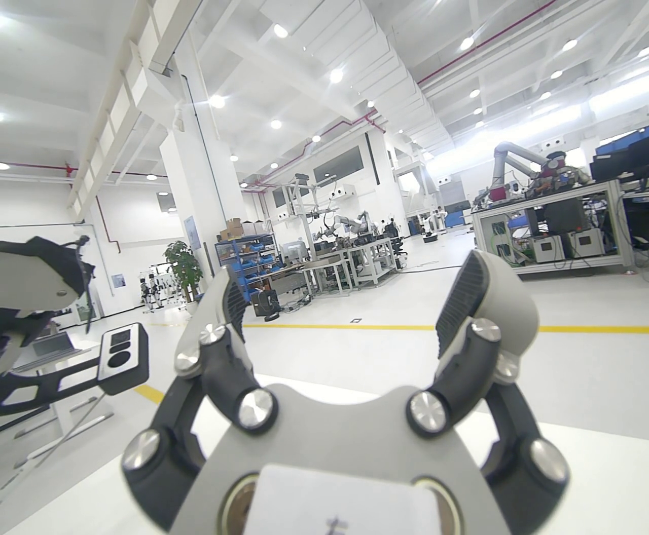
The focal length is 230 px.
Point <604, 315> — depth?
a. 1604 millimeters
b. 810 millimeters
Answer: a
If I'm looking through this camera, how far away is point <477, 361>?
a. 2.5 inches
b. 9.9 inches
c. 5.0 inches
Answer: a
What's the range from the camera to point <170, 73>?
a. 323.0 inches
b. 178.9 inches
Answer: b
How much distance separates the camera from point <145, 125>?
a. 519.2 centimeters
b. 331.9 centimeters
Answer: a
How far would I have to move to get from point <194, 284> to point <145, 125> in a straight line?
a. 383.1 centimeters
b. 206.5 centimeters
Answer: a
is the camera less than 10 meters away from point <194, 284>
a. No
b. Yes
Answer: b
